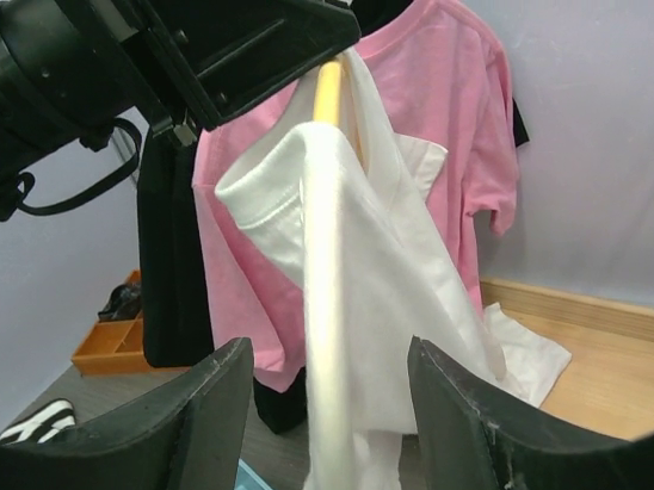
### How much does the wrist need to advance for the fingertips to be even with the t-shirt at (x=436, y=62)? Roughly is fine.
16 inches.

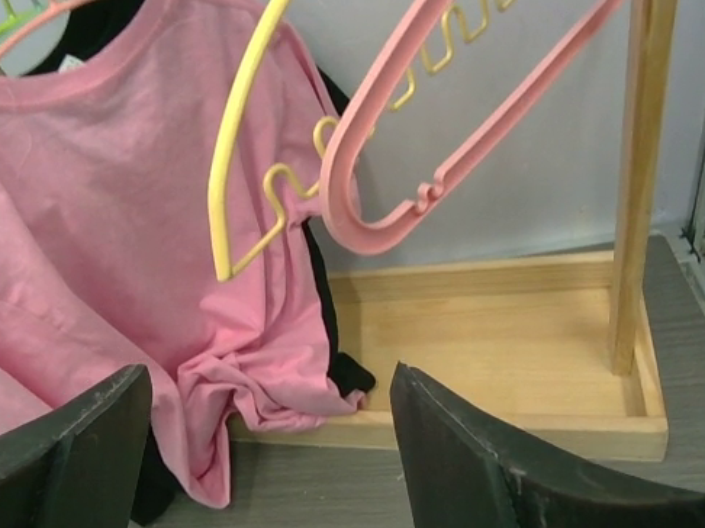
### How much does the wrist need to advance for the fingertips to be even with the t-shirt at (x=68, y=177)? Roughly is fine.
11 inches.

